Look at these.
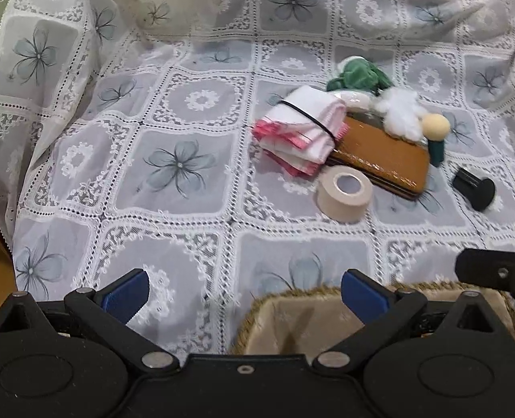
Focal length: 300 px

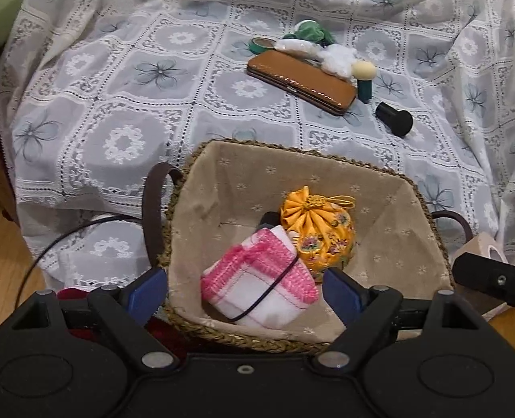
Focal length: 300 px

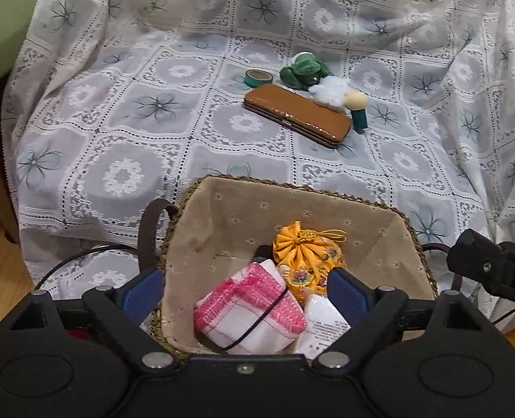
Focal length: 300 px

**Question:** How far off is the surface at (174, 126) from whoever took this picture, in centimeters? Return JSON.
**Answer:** {"estimate_cm": 34.3}

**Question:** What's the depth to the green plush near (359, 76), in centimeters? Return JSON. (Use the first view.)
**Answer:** {"estimate_cm": 34.6}

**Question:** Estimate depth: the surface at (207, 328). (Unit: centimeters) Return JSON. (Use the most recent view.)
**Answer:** {"estimate_cm": 21.6}

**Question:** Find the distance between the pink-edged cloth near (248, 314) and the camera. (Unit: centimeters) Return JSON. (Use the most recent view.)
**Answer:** {"estimate_cm": 22.0}

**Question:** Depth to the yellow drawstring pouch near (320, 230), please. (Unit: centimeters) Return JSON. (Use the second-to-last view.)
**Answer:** {"estimate_cm": 26.9}

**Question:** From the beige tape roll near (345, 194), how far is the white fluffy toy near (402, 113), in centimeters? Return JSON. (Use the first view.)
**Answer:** {"estimate_cm": 15.1}

